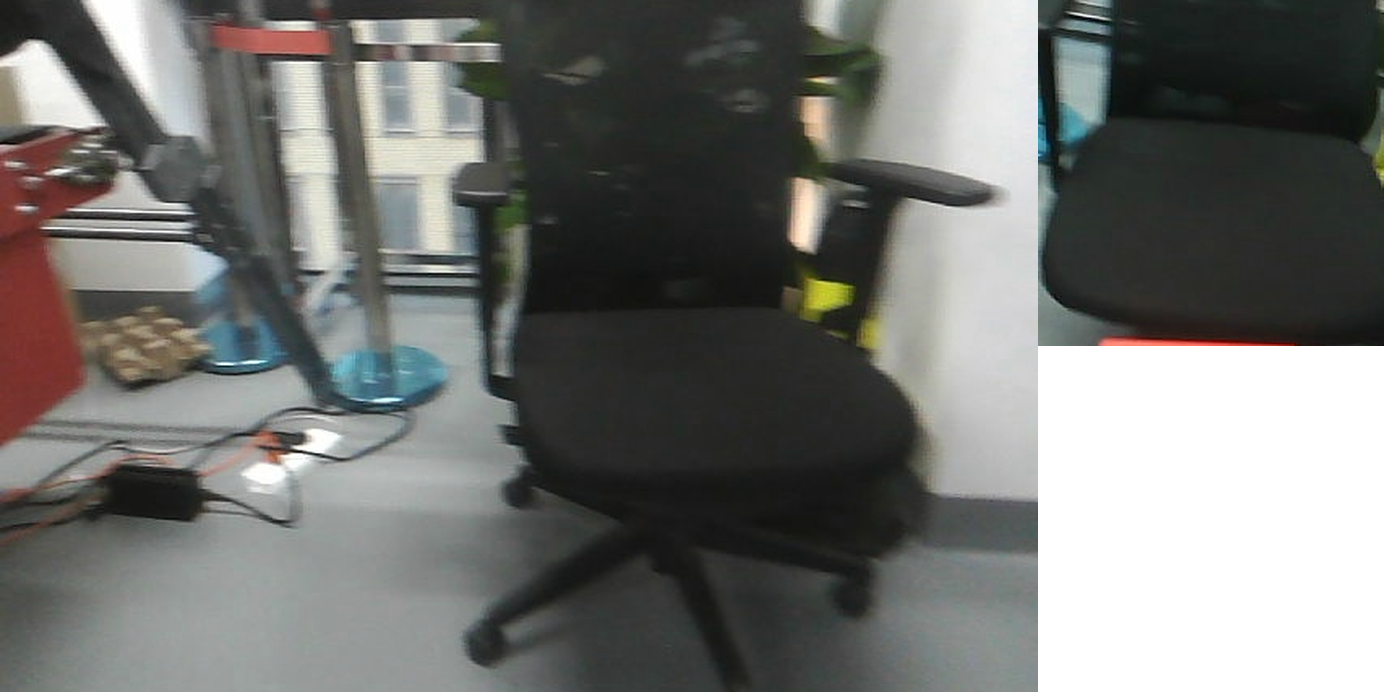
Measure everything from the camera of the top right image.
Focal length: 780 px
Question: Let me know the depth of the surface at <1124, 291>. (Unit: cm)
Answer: 97.1 cm.

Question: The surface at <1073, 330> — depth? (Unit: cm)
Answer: 144.5 cm.

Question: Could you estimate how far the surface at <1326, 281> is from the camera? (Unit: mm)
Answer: 993 mm.

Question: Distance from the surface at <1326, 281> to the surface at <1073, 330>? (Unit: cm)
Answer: 62.5 cm.

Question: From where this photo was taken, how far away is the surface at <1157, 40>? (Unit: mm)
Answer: 1275 mm.

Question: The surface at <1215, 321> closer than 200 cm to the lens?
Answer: Yes.

